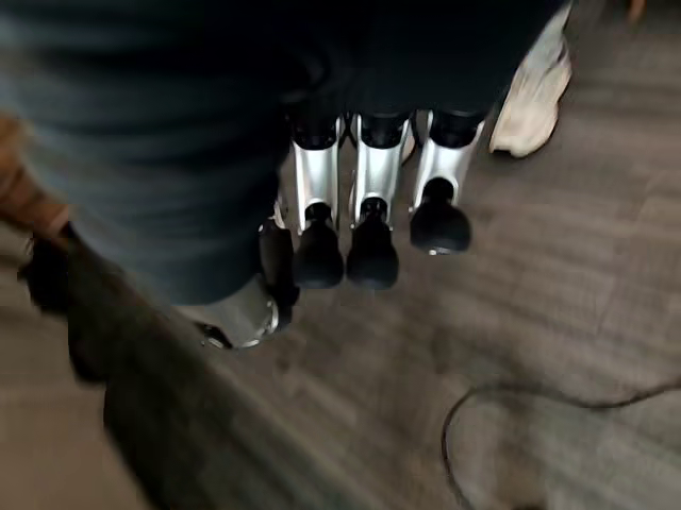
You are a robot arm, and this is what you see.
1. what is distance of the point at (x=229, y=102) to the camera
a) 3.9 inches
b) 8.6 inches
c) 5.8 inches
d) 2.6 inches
d
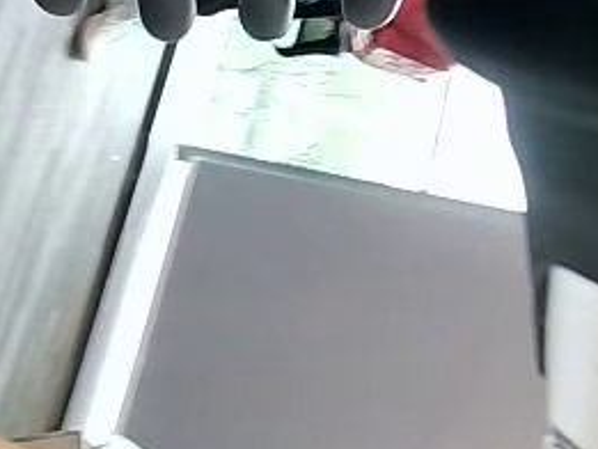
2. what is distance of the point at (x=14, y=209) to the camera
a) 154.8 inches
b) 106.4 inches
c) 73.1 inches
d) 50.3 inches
d
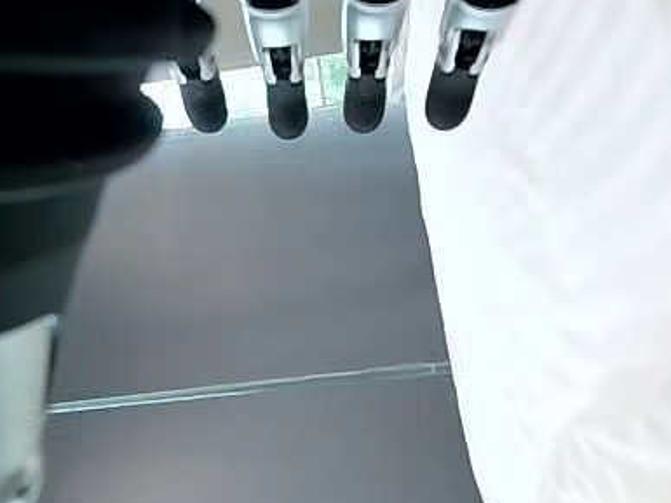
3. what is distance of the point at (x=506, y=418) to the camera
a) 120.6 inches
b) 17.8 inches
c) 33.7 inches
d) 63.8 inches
c
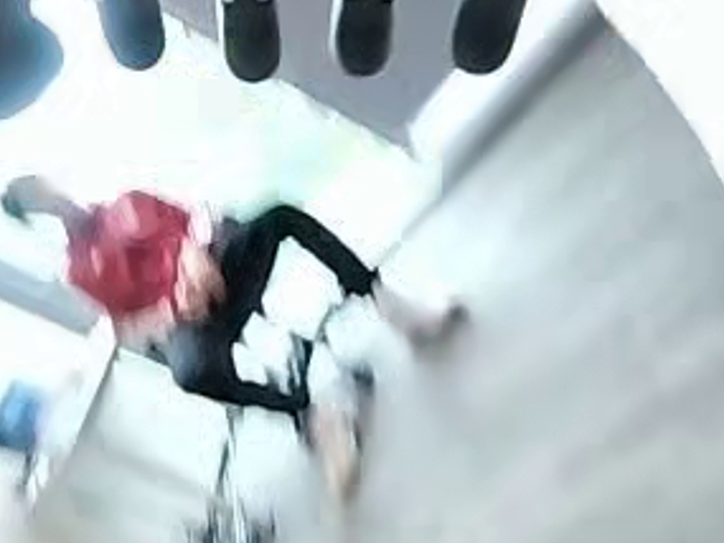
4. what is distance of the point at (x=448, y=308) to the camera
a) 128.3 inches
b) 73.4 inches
b
